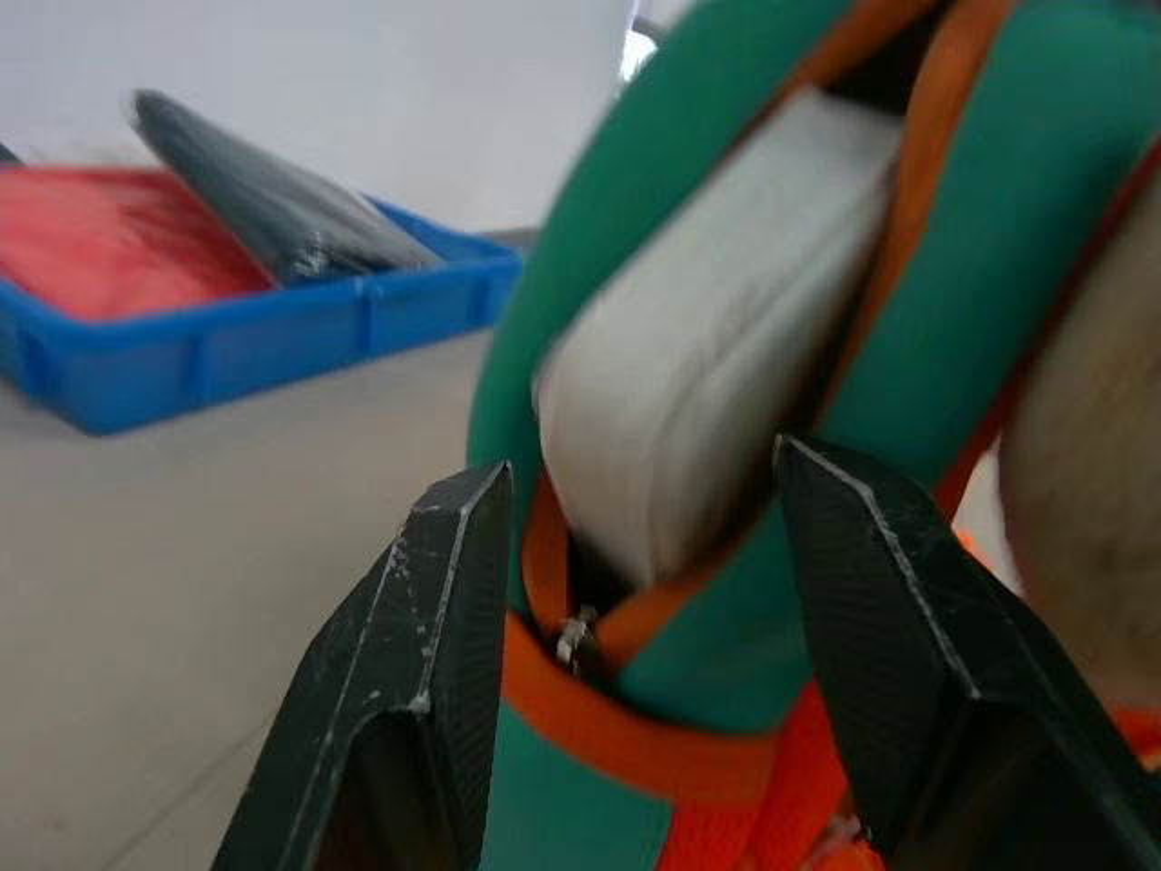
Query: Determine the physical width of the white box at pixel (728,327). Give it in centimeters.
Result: 2.9
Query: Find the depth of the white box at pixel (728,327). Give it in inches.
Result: 3.6
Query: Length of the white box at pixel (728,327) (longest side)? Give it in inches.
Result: 2.8
